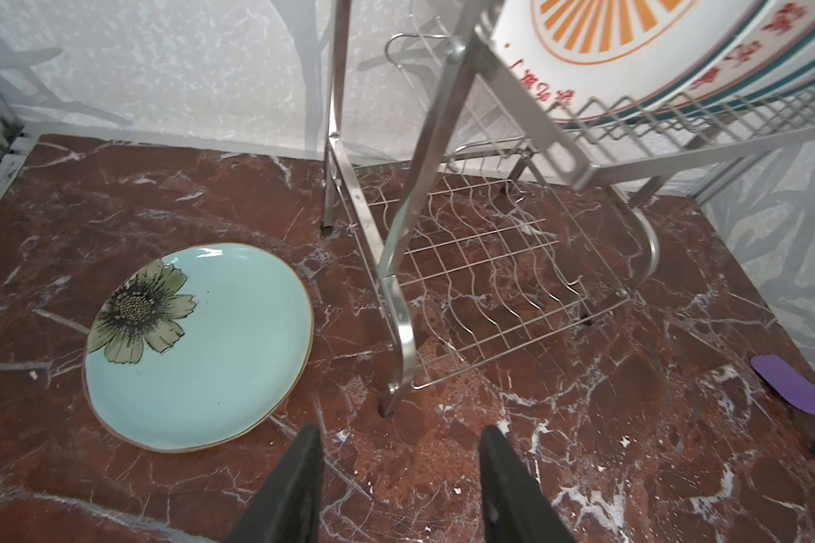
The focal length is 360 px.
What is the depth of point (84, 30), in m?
0.412
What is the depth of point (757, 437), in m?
0.473
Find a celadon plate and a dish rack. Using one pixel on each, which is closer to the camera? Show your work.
Celadon plate: at (199, 340), depth ~ 36.5 cm
Dish rack: at (491, 274), depth ~ 51.2 cm
Compare the depths: 36.5 < 51.2
Closer to the camera: celadon plate
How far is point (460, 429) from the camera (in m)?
0.386
